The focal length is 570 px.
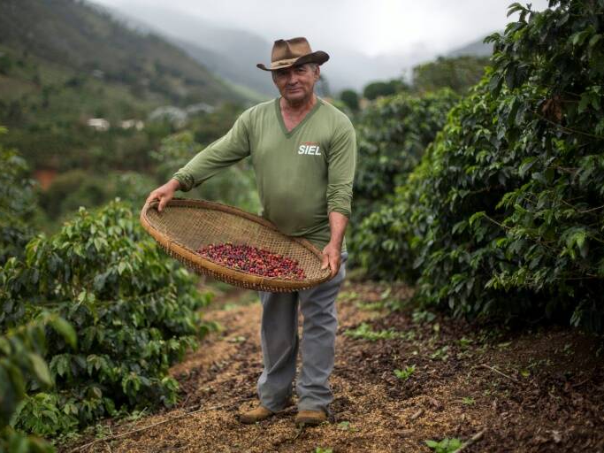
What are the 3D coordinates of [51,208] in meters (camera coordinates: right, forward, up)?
(-7.00, 15.84, 0.51)

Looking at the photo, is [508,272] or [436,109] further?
[436,109]

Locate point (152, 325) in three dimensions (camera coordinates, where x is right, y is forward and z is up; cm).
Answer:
(-123, 468, -81)

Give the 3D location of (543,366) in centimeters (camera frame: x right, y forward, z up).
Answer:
(140, 334, -81)

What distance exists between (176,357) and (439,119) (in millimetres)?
4276

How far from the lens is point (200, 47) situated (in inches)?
2383

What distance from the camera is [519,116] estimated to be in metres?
2.87

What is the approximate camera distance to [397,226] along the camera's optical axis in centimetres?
561

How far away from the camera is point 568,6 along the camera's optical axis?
2576 mm

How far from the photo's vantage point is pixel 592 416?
2683mm

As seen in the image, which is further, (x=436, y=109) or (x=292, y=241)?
(x=436, y=109)

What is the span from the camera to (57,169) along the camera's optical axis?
14.8 m

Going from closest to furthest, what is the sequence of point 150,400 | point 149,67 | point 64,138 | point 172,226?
point 172,226 → point 150,400 → point 64,138 → point 149,67

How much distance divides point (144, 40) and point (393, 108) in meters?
23.3

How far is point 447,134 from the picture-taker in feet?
14.4

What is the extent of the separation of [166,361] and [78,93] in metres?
9.18

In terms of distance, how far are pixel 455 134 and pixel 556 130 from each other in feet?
4.54

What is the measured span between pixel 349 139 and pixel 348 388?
1.64 metres

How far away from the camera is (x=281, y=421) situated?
3.23m

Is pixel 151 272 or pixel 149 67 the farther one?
pixel 149 67

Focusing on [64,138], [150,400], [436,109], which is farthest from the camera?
[64,138]

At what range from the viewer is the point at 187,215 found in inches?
136

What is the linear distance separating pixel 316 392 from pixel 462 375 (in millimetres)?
967
